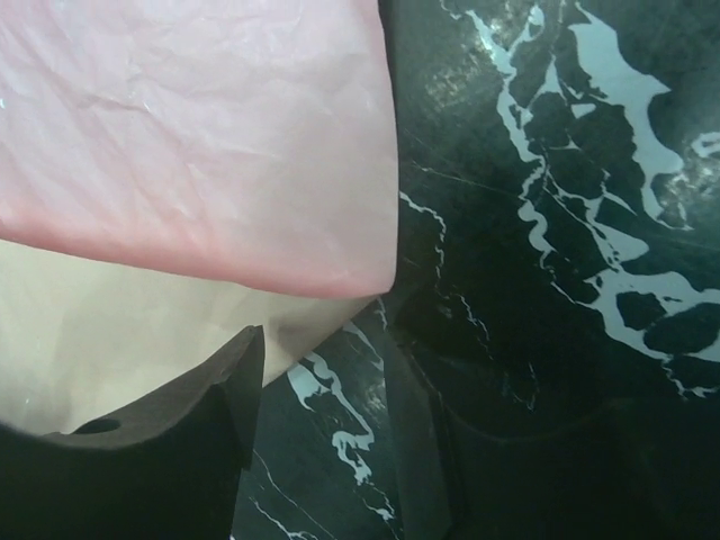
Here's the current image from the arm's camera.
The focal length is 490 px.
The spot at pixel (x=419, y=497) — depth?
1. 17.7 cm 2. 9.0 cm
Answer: 2. 9.0 cm
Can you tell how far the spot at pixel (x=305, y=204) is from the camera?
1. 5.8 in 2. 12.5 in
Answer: 1. 5.8 in
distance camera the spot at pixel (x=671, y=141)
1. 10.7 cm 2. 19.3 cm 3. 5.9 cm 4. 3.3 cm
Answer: 1. 10.7 cm
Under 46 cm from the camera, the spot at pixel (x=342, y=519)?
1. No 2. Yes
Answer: 2. Yes
